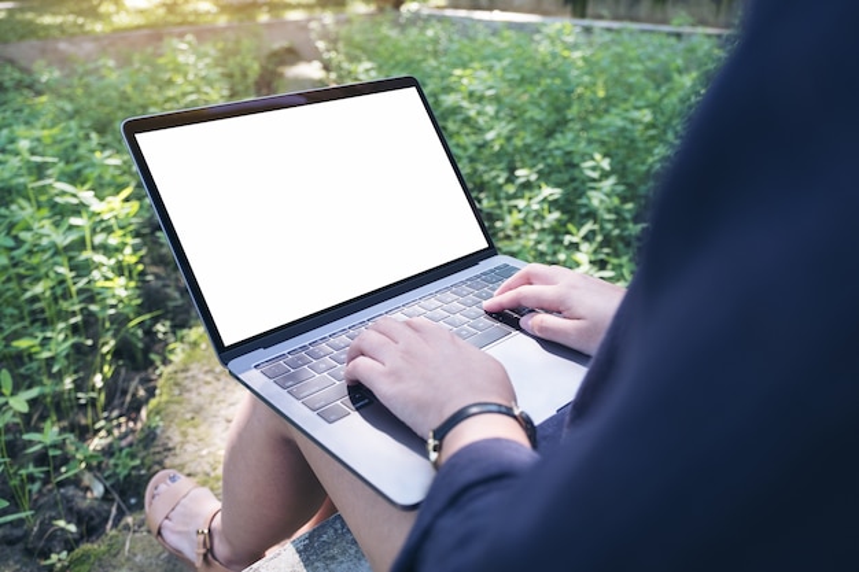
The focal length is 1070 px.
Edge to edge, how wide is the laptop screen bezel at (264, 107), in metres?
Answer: 0.298m.
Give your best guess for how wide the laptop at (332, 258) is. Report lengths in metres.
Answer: 0.259m.
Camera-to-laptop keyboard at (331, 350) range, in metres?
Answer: 0.847m.
